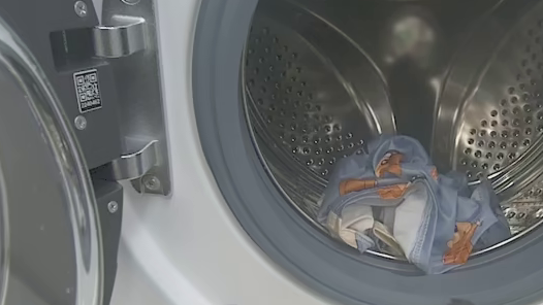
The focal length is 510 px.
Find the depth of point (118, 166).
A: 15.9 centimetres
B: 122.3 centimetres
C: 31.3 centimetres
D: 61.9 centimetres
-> C
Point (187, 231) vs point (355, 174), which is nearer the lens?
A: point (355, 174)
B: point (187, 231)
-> B
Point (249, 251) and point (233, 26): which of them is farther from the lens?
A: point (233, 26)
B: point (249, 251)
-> B
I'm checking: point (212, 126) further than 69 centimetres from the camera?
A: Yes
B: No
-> B
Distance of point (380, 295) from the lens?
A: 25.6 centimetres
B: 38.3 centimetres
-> B
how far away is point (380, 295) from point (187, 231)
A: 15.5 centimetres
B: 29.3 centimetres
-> A
